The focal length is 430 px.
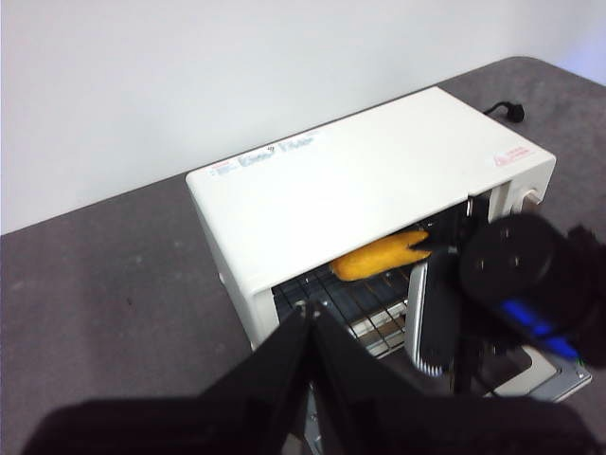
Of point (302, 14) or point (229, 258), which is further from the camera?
point (302, 14)

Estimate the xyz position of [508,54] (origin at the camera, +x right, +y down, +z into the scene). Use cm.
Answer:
(45.5, -39.8, 99.1)

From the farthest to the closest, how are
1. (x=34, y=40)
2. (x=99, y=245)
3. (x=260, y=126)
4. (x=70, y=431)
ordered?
(x=260, y=126) → (x=99, y=245) → (x=34, y=40) → (x=70, y=431)

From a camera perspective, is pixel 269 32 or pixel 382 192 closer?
pixel 382 192

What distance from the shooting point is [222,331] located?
1.905 feet

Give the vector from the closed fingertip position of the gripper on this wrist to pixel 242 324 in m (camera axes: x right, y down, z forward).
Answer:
(-0.092, 0.100, 0.455)

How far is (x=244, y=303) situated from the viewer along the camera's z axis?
39.9cm

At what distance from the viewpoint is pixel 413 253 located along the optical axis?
44.5 centimetres

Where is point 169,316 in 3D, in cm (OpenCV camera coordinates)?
(-19.8, 12.4, 60.6)

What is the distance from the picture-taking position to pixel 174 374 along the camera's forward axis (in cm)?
54.0

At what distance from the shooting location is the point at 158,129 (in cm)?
76.7

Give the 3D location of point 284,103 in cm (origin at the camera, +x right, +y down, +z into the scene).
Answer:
(-5.0, -24.2, 83.6)

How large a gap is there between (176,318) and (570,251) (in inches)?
19.82

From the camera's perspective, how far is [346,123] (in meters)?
0.531

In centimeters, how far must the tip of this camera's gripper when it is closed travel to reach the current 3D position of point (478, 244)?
18.0

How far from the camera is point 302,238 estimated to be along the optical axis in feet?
1.313

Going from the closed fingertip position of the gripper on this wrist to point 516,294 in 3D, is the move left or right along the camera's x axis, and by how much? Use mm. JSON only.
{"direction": "right", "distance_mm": 113}

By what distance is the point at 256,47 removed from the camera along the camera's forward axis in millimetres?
745

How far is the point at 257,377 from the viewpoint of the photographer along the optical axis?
0.085m

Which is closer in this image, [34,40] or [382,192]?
[382,192]

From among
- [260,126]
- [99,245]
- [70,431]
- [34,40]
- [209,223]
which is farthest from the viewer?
[260,126]

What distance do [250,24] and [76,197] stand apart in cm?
43.7

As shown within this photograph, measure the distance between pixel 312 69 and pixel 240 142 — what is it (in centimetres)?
19.7

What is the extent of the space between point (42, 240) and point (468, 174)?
697 millimetres

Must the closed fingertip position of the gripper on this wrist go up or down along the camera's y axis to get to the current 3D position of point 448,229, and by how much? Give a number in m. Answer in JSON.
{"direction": "up", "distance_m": 0.028}

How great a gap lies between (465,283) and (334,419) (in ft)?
0.651

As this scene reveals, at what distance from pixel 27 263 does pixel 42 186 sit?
134 mm
